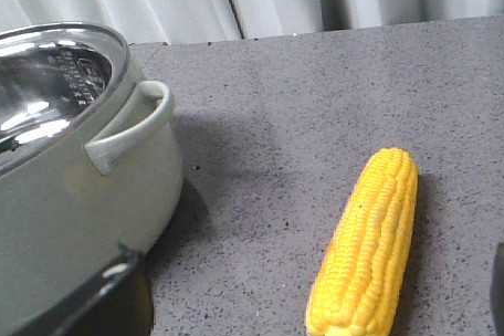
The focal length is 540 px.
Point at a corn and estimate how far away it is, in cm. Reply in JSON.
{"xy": [353, 302], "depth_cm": 29.2}
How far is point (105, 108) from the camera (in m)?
0.342
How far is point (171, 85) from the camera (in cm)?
63.3
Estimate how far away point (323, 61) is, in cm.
60.9
